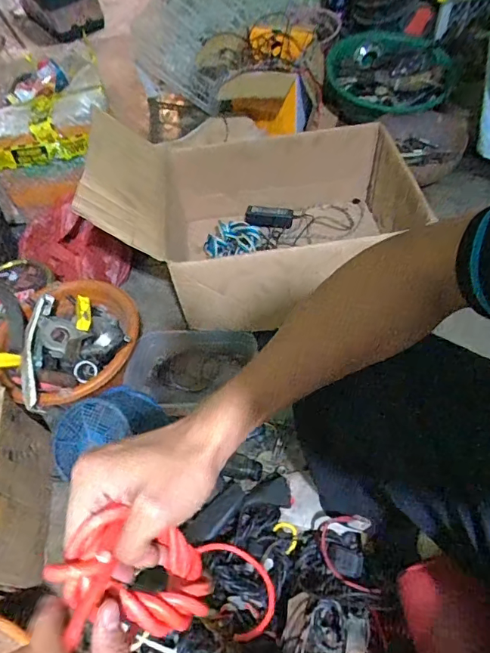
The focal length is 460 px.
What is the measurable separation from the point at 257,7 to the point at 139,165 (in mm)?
1052

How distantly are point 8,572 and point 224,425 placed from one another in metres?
0.541

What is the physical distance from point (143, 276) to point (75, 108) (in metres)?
0.388

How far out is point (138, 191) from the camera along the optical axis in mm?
855

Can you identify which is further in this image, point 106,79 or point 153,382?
point 106,79

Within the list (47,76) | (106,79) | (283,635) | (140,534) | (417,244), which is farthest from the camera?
(106,79)

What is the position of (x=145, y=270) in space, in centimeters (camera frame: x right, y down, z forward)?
(-23.9, -13.5, 109.6)

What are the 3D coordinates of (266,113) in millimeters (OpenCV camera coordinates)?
(61, -606, 1298)

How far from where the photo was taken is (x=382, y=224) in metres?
1.078

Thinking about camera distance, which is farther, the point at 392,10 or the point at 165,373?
the point at 392,10

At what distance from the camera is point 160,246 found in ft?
2.659

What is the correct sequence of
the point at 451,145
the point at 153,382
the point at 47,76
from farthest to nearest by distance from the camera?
1. the point at 451,145
2. the point at 47,76
3. the point at 153,382

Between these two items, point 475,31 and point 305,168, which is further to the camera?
point 475,31

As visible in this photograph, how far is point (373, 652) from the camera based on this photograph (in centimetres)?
59.8

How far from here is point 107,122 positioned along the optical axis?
2.966 ft

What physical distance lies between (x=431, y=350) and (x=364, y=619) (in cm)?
40.2

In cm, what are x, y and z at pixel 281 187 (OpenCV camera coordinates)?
(8.8, -33.2, 109.0)

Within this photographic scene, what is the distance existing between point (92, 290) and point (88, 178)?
0.733 ft

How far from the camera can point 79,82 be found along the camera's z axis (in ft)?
3.296

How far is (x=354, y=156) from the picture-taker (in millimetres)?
1027

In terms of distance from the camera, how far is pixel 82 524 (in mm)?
268

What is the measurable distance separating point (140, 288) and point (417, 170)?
2.324ft

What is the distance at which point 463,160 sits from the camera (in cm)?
107.9
